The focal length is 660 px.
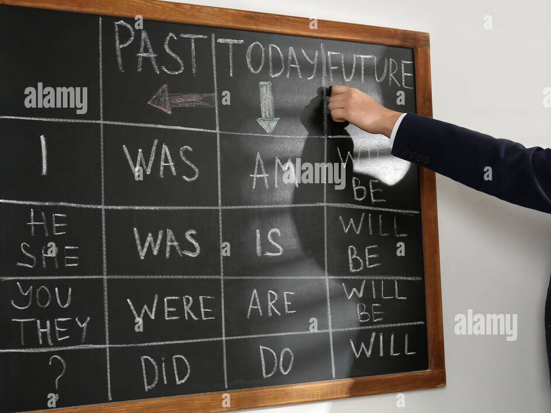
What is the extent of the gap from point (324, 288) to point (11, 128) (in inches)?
37.0

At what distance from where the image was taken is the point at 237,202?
1846mm

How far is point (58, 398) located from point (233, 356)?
1.47 ft

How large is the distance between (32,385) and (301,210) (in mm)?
833

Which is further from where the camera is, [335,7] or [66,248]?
[335,7]

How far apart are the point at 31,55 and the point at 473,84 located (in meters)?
1.40

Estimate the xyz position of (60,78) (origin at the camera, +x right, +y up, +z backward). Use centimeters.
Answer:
(-54, 32, -168)

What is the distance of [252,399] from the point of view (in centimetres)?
182

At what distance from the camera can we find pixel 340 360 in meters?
1.94

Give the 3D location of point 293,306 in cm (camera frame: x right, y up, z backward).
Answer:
(5, -29, -189)

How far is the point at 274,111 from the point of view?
191cm

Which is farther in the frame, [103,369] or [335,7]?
[335,7]

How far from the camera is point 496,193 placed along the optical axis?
6.24ft

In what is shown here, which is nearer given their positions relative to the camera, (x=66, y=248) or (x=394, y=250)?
(x=66, y=248)

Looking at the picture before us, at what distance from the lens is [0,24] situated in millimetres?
1628

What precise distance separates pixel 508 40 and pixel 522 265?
0.80 meters

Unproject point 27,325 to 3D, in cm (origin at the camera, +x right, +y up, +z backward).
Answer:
(-59, -29, -162)

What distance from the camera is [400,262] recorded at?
203 centimetres

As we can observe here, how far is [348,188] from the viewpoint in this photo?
198 centimetres

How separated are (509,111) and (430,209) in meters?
0.51

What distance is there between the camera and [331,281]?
194 centimetres
